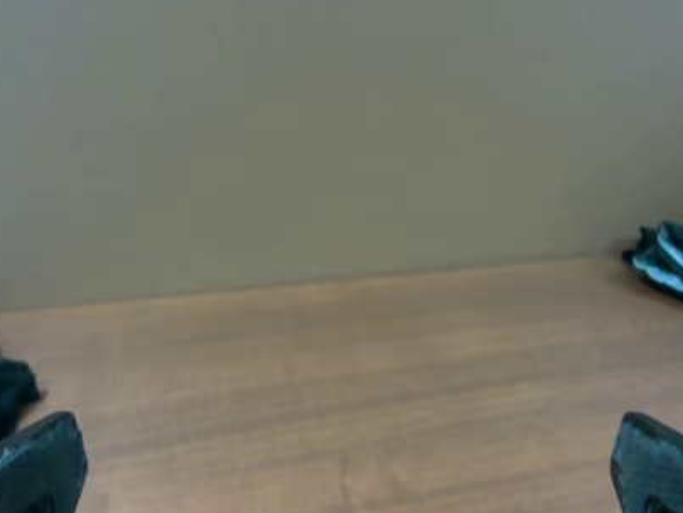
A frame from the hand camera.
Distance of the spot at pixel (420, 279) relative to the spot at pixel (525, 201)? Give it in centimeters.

16.4 cm

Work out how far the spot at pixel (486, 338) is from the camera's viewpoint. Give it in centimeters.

55.5 cm

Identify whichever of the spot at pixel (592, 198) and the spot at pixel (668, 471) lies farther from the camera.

the spot at pixel (592, 198)

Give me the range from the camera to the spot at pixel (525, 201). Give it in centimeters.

67.9 cm

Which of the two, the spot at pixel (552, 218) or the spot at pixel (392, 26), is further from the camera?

the spot at pixel (552, 218)

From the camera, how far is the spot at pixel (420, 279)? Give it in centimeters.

67.4 cm

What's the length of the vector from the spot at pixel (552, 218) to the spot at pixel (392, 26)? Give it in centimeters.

32.5 cm

